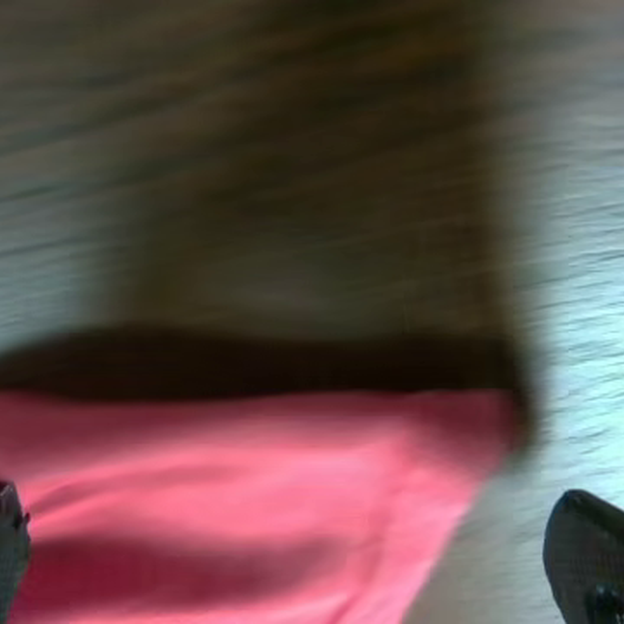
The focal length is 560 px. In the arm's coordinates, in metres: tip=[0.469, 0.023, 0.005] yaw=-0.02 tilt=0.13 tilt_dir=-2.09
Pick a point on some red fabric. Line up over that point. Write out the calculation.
Red fabric: pixel (259, 510)
Where the gripper would land: (287, 482)
Offset right in the picture ~ -0.006 m
Offset up in the picture ~ -0.008 m
Picture right, in the arm's axes = (cos(yaw), sin(yaw)) = (cos(-0.02), sin(-0.02)) = (1.000, -0.020)
Picture up, in the arm's axes = (-sin(yaw), cos(yaw)) = (0.020, 1.000)
Move = offset right * picture right + offset up * picture up = -0.006 * (1.000, -0.020) + (-0.008) * (0.020, 1.000) = (-0.006, -0.008) m
Goal = tip + move = (0.469, 0.023) + (-0.006, -0.008) = (0.463, 0.015) m
Length of the move = sqrt((-0.006)**2 + (-0.008)**2) = 0.010 m
Lined up to begin with (within 0.02 m)? 0.010 < 0.02, so yes
